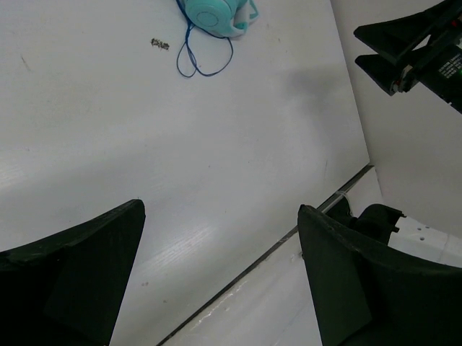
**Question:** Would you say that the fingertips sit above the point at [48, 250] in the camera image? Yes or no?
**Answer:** Yes

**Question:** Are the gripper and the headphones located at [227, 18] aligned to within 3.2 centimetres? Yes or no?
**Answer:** No

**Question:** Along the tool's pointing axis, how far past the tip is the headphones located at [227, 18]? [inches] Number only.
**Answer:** 14.4

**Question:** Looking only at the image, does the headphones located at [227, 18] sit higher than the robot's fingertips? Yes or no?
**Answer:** Yes

